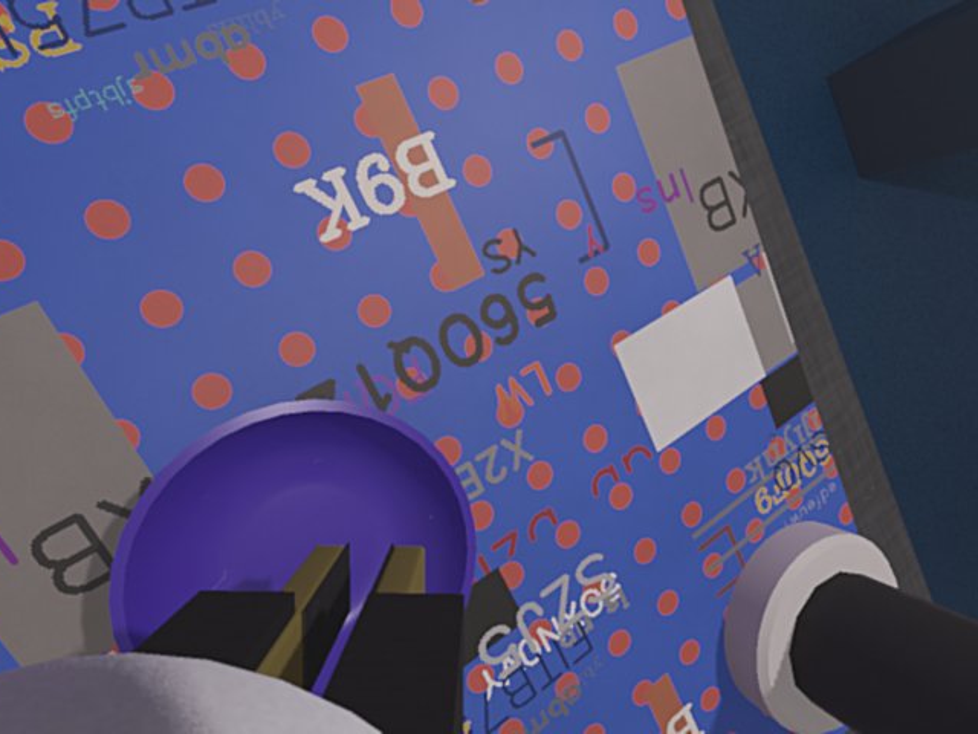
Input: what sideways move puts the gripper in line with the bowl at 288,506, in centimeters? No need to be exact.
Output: 3 centimeters to the left.
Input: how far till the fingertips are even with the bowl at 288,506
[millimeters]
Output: 30 millimeters.
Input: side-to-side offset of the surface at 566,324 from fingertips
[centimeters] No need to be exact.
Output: 6 centimeters to the right.
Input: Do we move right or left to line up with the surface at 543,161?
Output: Right.
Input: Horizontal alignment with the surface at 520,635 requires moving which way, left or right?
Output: Right.
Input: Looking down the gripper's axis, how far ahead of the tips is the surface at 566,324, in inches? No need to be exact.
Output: 3 inches.
